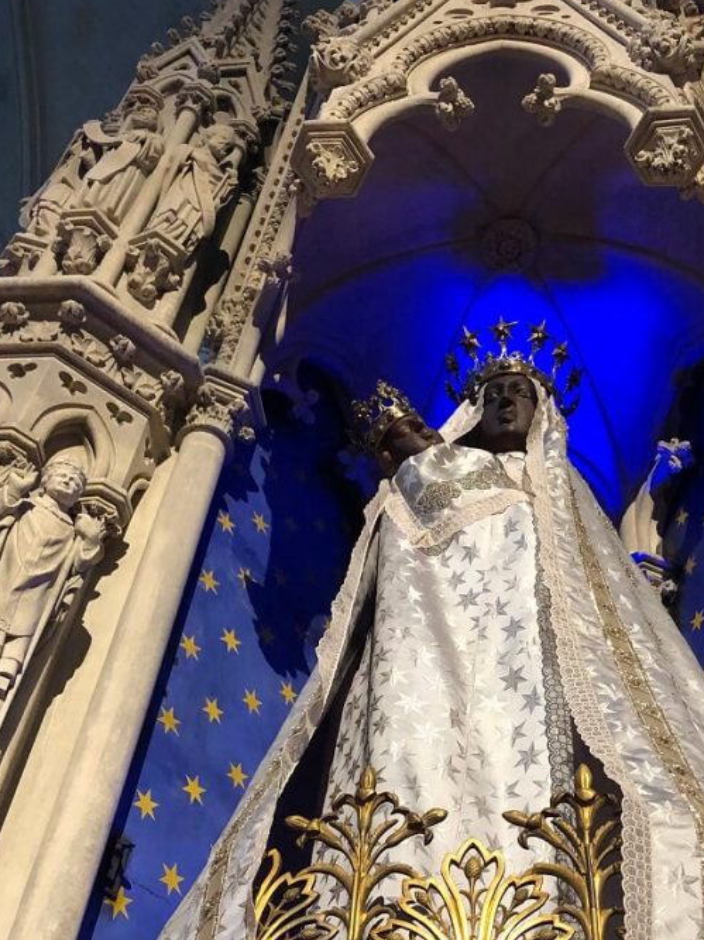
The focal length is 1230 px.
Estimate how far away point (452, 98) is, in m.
5.13
